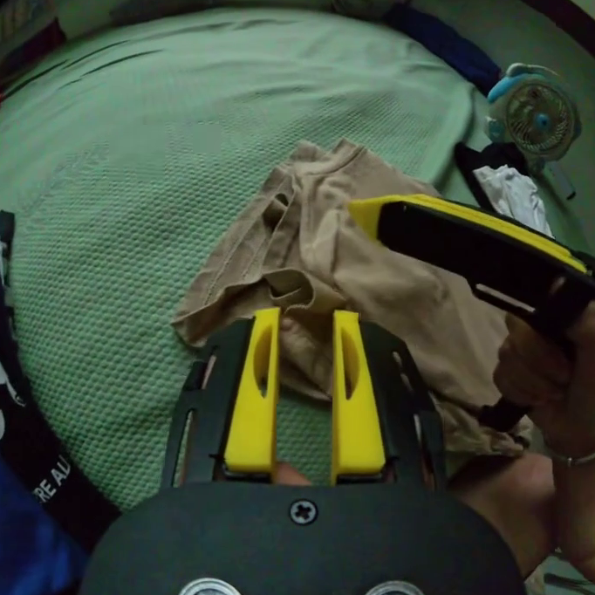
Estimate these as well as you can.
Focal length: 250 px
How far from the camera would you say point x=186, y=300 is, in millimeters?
212
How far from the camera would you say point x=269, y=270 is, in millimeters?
228
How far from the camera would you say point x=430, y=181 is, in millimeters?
317
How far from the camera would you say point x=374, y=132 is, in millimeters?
358
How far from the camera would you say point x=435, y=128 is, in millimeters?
407
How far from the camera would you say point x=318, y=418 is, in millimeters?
212
